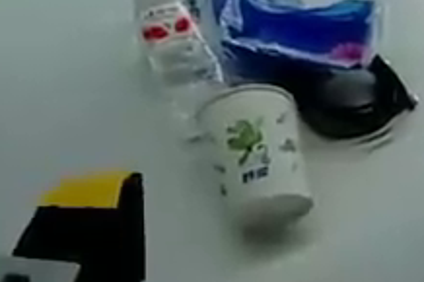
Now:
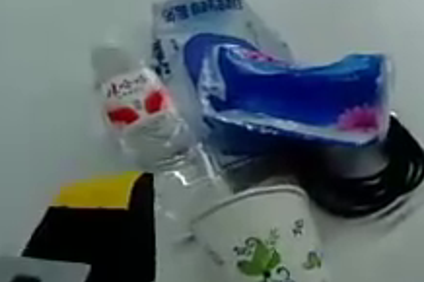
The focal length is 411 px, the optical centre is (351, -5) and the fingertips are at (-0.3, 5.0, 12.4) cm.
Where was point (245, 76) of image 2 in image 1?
[259, 14]
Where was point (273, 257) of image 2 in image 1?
[256, 137]
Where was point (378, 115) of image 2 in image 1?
[365, 49]
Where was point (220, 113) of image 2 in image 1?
[235, 39]
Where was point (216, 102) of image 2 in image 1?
[234, 32]
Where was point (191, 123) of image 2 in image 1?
[213, 49]
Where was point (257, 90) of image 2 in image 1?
[269, 26]
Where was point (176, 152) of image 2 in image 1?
[198, 72]
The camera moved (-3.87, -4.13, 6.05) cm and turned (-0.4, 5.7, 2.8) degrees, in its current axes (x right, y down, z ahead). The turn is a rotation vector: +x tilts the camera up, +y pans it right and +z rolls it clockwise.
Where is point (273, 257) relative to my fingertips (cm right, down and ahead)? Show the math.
Match in image 1: (256, 137)
Lens distortion: too large to triangulate
Depth ≈ 17.2 cm
Right of the camera ≈ -3.9 cm
Down from the camera ≈ 13.1 cm
Offset = (right, down, depth) - fingertips = (-3.9, 13.1, 17.2) - (-0.3, 5.0, 12.4) = (-3.6, 8.1, 4.8) cm
Would closing now pinch that exact spot? no
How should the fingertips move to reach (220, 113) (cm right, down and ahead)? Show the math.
Match in image 1: (235, 39)
Lens distortion: too large to triangulate
Depth ≈ 26.9 cm
Right of the camera ≈ -9.2 cm
Down from the camera ≈ 8.3 cm
Offset = (right, down, depth) - fingertips = (-9.2, 8.3, 26.9) - (-0.3, 5.0, 12.4) = (-8.9, 3.3, 14.5) cm
Would closing now pinch that exact spot? no
